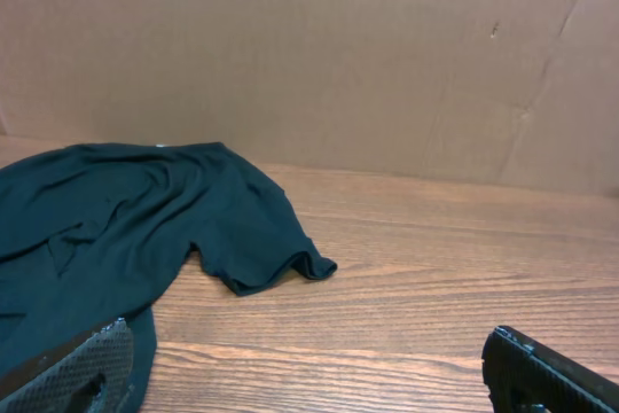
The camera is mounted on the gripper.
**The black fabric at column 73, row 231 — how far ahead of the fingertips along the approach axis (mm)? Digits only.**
247

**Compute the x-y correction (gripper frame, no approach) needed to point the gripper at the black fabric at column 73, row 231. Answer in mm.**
235 left and 110 down

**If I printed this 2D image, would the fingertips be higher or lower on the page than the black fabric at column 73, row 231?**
lower

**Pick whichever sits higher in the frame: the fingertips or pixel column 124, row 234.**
pixel column 124, row 234

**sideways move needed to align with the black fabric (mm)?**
235 left

